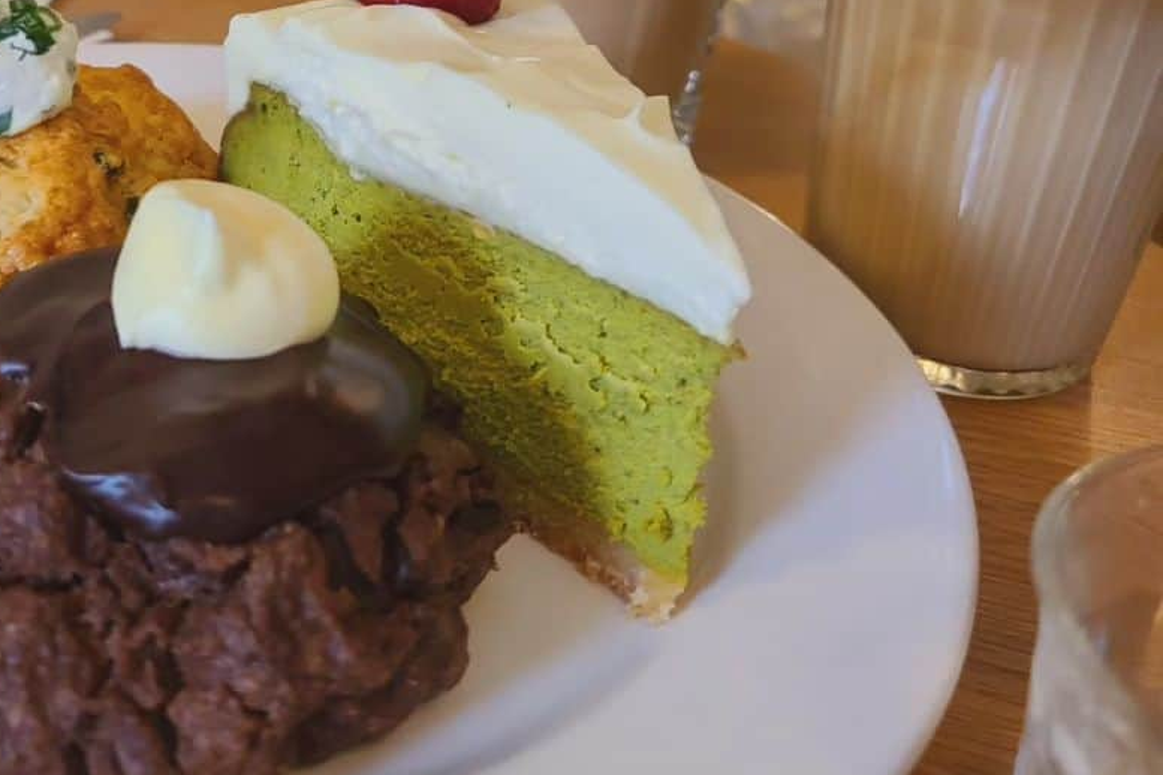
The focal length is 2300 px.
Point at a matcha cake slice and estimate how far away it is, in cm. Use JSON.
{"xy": [512, 249], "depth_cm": 34.7}
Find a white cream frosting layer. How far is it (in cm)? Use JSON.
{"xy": [508, 136], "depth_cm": 34.1}
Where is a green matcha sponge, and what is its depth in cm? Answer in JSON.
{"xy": [512, 343], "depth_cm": 35.0}
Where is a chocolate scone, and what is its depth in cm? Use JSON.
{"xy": [139, 608], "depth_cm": 29.4}
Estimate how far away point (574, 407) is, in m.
0.344
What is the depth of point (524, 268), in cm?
34.6
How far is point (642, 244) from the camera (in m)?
0.329
